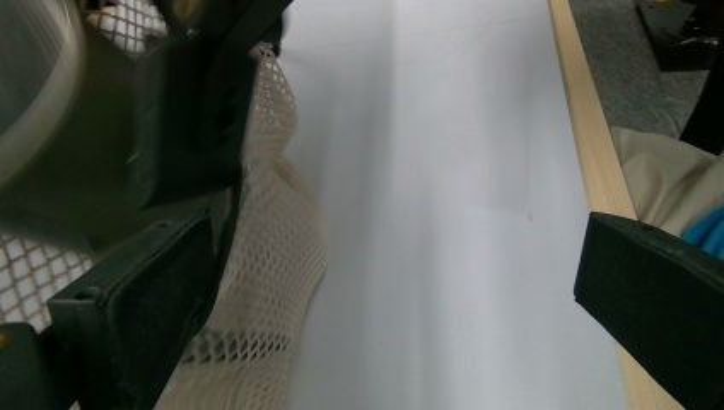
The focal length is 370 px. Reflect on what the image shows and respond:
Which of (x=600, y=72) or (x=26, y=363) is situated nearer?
(x=26, y=363)

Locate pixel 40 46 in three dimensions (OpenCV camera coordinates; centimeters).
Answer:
(-9.7, -4.8, 11.1)

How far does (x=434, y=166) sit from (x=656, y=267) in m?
0.22

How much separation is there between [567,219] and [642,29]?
1.22m

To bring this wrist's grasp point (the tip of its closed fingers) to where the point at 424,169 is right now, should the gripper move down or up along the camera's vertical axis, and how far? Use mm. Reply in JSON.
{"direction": "up", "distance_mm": 34}

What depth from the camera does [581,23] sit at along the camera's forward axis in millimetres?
1139

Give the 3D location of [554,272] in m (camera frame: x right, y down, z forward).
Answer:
(0.120, 0.042, 0.231)

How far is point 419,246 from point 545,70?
0.19 m

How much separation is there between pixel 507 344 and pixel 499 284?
0.117ft

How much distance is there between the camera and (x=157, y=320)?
6.6 cm

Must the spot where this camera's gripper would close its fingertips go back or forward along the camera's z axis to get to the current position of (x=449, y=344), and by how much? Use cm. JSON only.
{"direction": "forward", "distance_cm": 10.7}

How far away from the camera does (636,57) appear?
104.9 cm

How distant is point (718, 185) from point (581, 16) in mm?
1098

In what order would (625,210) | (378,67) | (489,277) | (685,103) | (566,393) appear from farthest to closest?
(685,103), (378,67), (625,210), (489,277), (566,393)

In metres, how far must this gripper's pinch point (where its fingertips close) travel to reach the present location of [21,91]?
0.13

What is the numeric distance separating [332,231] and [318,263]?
0.03 meters

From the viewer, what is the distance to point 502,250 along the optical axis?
24.2 cm

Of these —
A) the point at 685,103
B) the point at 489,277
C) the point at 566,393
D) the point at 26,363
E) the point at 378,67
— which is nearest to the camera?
the point at 26,363

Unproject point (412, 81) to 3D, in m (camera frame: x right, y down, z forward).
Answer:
(0.044, -0.109, 0.326)

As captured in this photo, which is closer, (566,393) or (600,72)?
(566,393)

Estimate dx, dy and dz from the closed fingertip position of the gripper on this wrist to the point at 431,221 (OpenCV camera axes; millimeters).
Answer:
(39, 4, 146)

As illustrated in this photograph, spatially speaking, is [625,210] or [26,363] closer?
[26,363]

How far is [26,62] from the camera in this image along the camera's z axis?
0.360 feet

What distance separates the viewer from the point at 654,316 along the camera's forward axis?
6.8 cm

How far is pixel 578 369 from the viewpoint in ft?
0.67

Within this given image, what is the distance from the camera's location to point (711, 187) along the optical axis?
12.07 inches

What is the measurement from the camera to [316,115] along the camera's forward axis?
325mm
